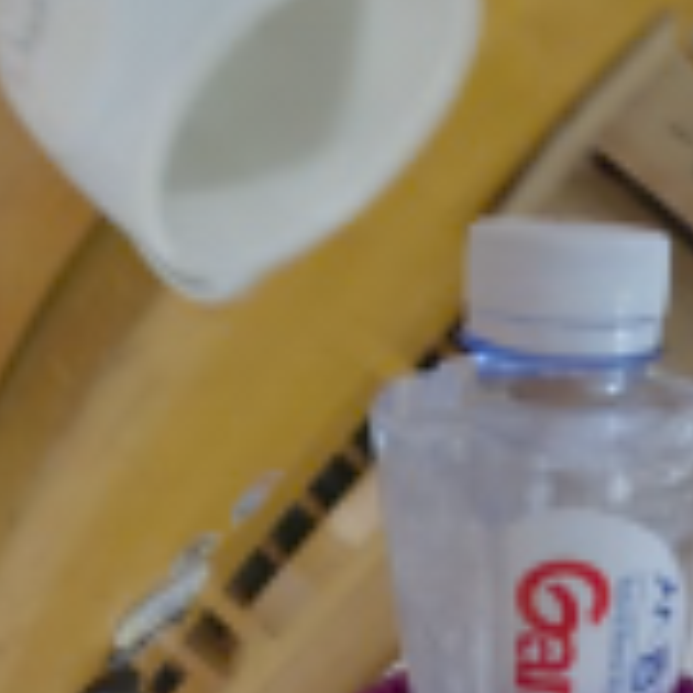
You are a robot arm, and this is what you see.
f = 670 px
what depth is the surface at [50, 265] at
23.7cm
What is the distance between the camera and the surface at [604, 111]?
44.3cm
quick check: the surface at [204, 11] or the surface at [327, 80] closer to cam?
The surface at [204, 11]
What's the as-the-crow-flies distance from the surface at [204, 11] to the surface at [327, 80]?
6.7cm
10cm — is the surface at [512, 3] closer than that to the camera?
No
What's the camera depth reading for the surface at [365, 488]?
69.9cm
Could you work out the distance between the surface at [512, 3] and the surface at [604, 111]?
23.6cm
